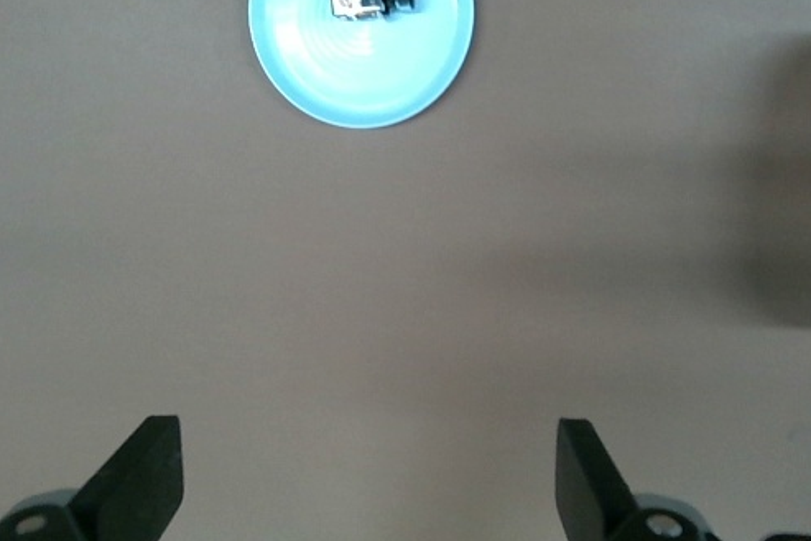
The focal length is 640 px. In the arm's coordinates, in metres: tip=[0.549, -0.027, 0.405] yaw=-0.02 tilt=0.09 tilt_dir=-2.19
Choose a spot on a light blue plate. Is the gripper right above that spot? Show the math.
Light blue plate: pixel (369, 73)
Where the gripper would land: (421, 209)
Error right in the image ≈ -0.042 m
Error up in the image ≈ 0.118 m
Image right, in the arm's axes = (cos(yaw), sin(yaw)) = (cos(-0.02), sin(-0.02)) = (1.000, -0.020)
Image up, in the arm's axes = (-sin(yaw), cos(yaw)) = (0.020, 1.000)
Move = error right × image right + error up × image up = -0.042 × (1.000, -0.020) + 0.118 × (0.020, 1.000) = (-0.040, 0.119) m
New position = tip + move = (0.549, -0.027) + (-0.040, 0.119) = (0.509, 0.092) m
Length of the move = √((-0.040)² + 0.119²) = 0.126 m
Lined up (within 0.02 m)? 0.126 ≥ 0.02, so no
